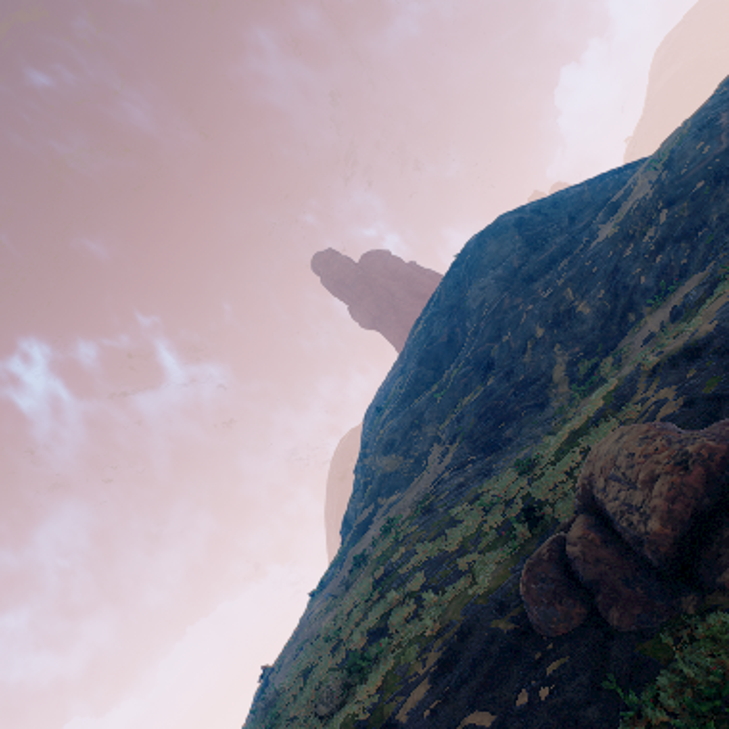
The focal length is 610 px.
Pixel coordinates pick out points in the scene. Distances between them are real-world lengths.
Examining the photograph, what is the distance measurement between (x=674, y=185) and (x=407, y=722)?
26775 millimetres

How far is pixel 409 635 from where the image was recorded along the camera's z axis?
14873 mm

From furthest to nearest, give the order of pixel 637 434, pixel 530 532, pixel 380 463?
pixel 380 463 > pixel 530 532 > pixel 637 434

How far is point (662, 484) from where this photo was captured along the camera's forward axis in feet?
33.1

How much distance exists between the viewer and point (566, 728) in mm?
9194

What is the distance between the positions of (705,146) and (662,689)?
2696 cm

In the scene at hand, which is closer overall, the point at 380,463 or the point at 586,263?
the point at 586,263

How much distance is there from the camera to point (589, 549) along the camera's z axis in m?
10.9

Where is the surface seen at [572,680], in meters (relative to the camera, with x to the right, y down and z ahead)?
(3.32, 5.08, 9.84)

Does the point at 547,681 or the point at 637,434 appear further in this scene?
the point at 637,434

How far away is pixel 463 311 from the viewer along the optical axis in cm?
4543

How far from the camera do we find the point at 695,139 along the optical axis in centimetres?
2997

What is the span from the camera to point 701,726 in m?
7.57

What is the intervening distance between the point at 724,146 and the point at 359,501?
2916cm

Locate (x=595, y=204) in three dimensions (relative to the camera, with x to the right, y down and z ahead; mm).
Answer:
(15368, -10561, 42365)

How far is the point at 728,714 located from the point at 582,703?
2.38 m

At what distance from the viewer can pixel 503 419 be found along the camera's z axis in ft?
96.0

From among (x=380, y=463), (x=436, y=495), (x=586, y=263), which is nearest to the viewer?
(x=436, y=495)

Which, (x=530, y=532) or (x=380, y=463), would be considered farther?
(x=380, y=463)

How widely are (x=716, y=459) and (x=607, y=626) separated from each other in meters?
3.26

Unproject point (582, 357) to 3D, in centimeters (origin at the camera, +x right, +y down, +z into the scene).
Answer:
(970, -21, 2809)

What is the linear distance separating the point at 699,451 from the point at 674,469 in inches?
17.9

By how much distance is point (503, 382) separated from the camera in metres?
31.8
